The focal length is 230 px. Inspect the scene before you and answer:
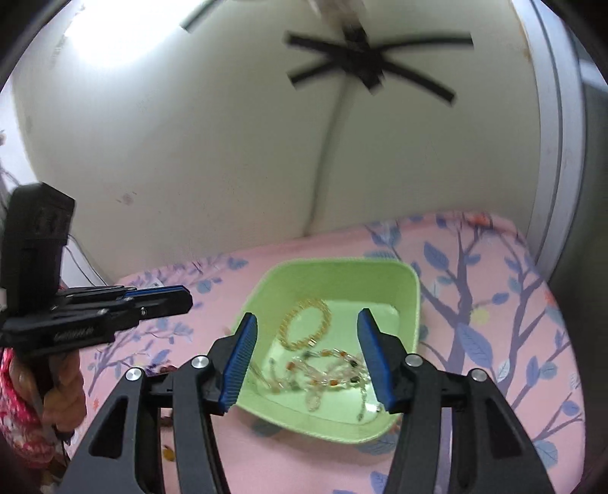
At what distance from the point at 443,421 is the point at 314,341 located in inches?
6.21

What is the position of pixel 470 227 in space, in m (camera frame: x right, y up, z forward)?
(0.239, 0.048, 0.277)

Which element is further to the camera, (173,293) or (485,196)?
(485,196)

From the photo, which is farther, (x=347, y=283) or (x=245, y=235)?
(x=245, y=235)

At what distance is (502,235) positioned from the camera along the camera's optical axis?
24.6cm

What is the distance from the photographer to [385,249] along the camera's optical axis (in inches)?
12.48

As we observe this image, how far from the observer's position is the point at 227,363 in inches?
3.09

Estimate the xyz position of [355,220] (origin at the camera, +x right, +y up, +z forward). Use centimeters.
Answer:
(7.4, 6.0, 34.6)

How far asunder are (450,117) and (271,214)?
30.0 centimetres

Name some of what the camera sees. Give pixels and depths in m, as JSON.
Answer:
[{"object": "glossy green plastic tray", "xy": [409, 300], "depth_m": 0.202}, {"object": "pink floral bedsheet", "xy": [494, 304], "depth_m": 0.189}]

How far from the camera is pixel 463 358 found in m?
0.166

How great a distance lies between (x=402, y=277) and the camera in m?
0.216

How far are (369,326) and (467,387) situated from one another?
54 millimetres

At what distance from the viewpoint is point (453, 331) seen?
0.630 feet

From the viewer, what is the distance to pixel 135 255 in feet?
1.756

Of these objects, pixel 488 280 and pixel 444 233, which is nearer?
pixel 488 280

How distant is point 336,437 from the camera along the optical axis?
0.391 ft

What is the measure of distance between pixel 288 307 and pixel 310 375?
9.7 centimetres
